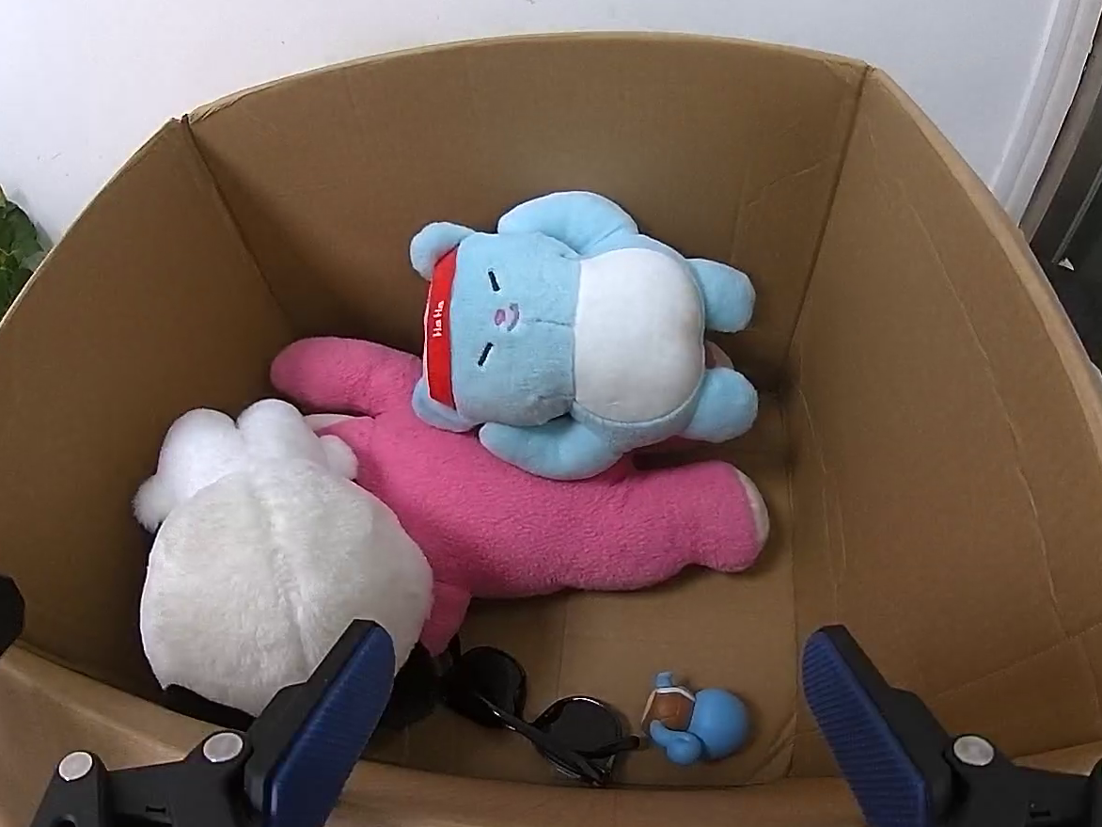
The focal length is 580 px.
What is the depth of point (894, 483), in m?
0.253
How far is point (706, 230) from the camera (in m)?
0.354
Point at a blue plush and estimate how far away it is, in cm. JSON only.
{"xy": [564, 326], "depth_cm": 30.3}
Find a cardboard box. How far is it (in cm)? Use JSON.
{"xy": [935, 453], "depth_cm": 21.2}
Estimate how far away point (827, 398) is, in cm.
35.2
